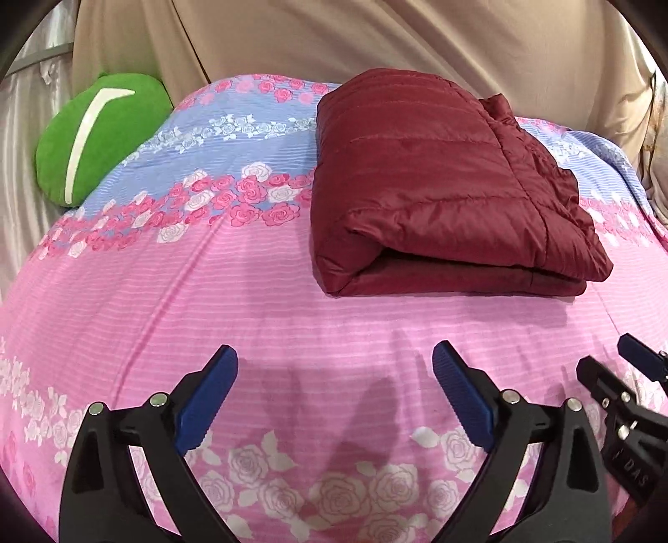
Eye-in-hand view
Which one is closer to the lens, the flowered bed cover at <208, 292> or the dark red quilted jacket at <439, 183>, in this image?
The dark red quilted jacket is closer to the camera.
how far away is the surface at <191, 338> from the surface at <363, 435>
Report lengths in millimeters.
Best guess: 118 millimeters.
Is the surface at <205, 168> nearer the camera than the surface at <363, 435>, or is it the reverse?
It's the surface at <363, 435>.
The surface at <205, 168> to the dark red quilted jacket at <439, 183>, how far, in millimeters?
About 315 millimeters.
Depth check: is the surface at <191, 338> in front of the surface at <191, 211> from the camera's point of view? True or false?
true
